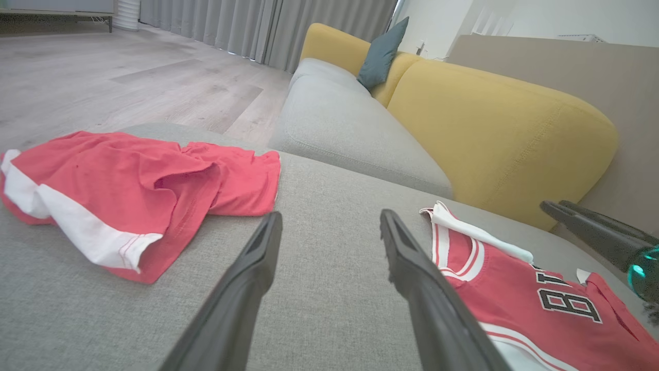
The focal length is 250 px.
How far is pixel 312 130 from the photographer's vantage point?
0.68m

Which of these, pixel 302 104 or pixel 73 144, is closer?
pixel 73 144

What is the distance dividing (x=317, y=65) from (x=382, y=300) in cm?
211.1

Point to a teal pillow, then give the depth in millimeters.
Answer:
(383, 52), 1724 millimeters

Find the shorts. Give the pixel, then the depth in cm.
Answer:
[128, 175], 23.0 cm

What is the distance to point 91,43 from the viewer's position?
68.76 inches

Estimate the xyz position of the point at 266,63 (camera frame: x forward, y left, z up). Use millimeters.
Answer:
(3361, 843, 1802)

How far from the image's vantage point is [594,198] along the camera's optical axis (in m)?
0.69

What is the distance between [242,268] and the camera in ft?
0.25

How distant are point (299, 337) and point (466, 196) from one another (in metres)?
0.72

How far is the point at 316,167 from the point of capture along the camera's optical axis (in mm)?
450

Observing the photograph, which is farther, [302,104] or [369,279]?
[302,104]

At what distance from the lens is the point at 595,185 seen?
2.265ft

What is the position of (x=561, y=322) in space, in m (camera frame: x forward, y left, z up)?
(0.278, -0.271, -0.147)

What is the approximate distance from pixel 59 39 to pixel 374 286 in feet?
8.67

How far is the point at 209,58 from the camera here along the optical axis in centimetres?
250.8

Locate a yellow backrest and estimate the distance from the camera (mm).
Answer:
(489, 134), 735 mm

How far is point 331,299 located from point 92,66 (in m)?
2.02

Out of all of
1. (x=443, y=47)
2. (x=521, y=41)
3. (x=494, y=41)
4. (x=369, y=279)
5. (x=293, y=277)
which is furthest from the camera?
(x=443, y=47)

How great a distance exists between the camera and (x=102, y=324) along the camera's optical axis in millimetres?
159
